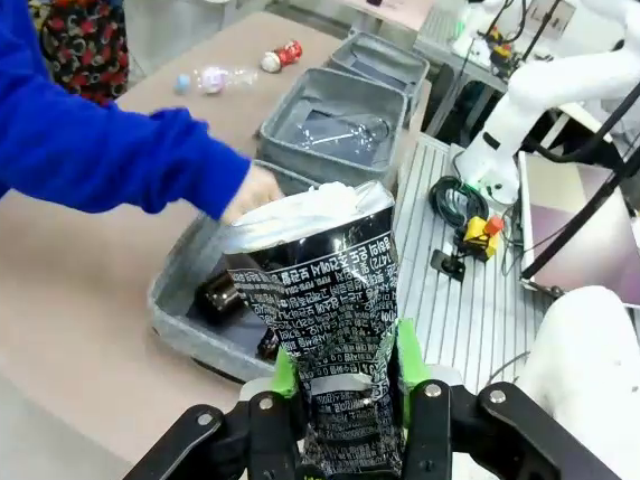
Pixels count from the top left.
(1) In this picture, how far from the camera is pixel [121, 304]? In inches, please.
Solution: 18.7
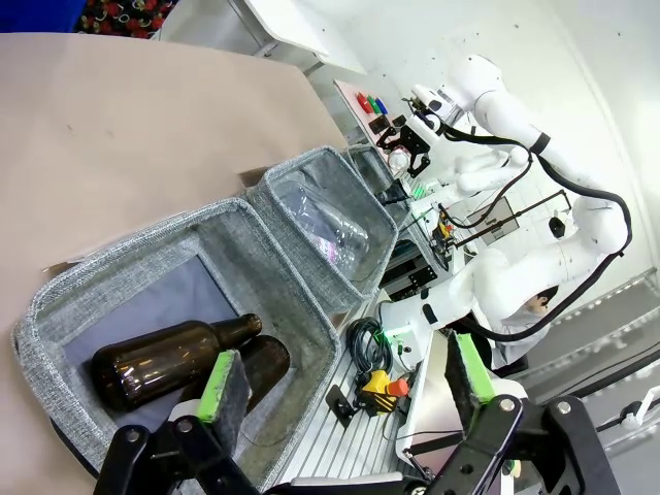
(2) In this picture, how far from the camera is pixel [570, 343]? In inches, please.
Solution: 130.2
